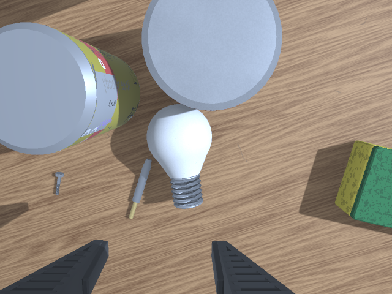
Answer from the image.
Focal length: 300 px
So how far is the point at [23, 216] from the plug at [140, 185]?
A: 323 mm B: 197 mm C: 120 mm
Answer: C
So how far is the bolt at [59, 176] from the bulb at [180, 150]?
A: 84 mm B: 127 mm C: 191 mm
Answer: B
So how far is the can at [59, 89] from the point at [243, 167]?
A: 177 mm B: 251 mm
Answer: A
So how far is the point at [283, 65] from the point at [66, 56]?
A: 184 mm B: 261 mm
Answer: A
